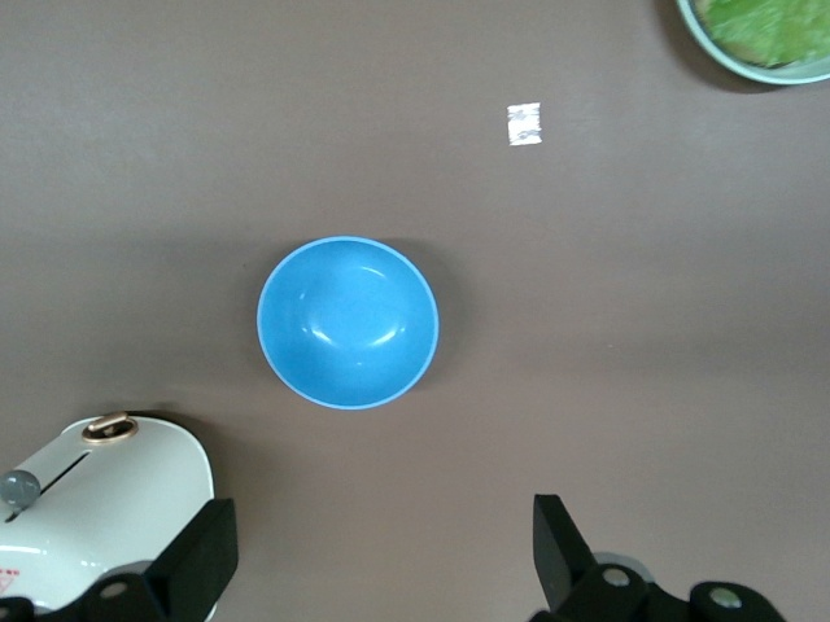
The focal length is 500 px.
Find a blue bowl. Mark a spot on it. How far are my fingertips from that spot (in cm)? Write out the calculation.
Where the fingertips would meet: pixel (387, 506), depth ~ 16.4 cm
Blue bowl: pixel (346, 314), depth ~ 42.0 cm
Ahead = object depth - fingertip depth = 42.0 - 16.4 = 25.6 cm
Right of the fingertips ~ -5.0 cm
Down from the fingertips ~ -6.4 cm
Straight-line distance = sqrt(ahead**2 + right**2 + down**2) = sqrt(25.6**2 + (-5.0)**2 + (-6.4)**2) = 26.9 cm
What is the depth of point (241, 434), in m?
0.46
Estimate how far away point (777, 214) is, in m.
0.41
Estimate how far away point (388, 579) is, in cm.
50.3
